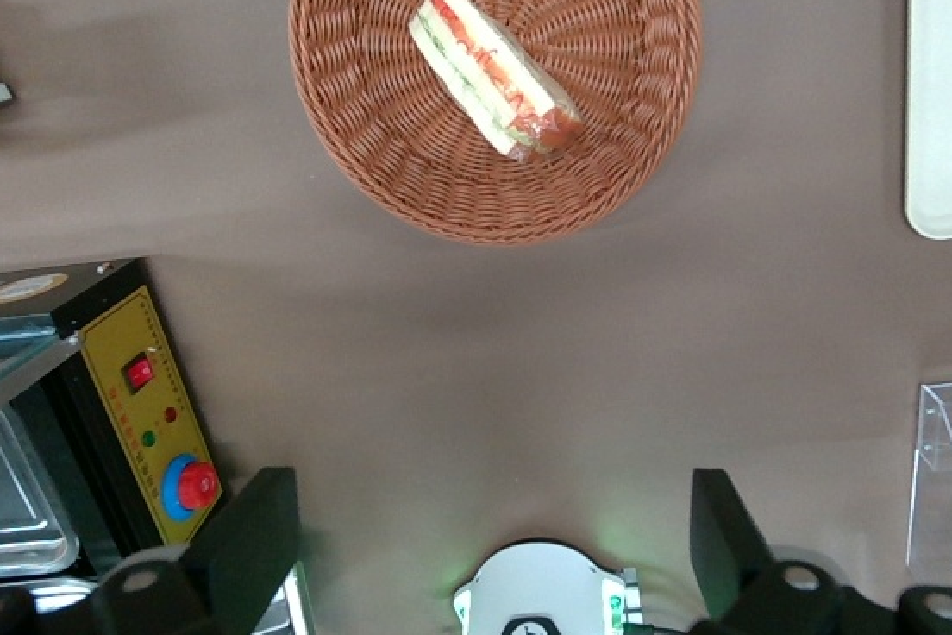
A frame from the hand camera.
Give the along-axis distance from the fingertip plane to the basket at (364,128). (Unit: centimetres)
38.2 centimetres
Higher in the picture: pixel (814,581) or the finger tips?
the finger tips
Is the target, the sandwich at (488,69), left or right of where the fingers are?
left
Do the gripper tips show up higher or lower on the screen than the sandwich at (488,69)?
lower
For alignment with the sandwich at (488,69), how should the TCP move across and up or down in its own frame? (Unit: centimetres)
left 2.6 centimetres, up 13.2 centimetres
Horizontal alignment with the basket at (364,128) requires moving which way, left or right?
left
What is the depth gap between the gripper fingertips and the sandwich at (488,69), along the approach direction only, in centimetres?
30.2 centimetres
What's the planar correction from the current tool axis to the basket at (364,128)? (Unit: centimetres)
left 13.1 centimetres, up 9.7 centimetres
